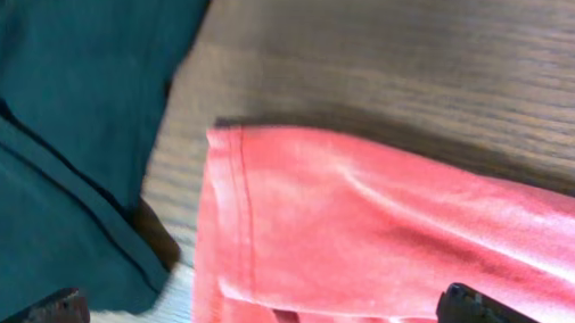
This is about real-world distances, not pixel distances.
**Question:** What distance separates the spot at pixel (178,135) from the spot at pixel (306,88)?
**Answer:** 7.9 cm

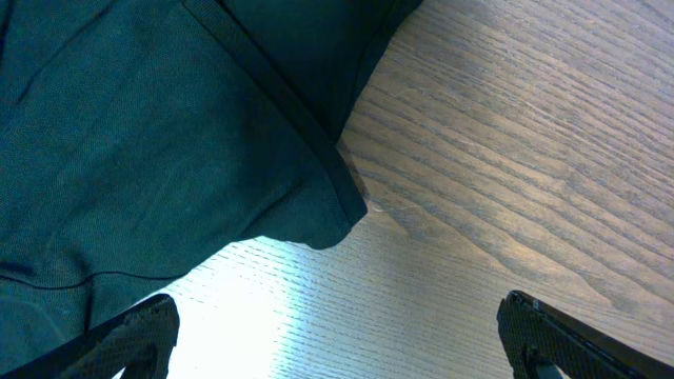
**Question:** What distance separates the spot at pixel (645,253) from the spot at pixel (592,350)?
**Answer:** 24.9 cm

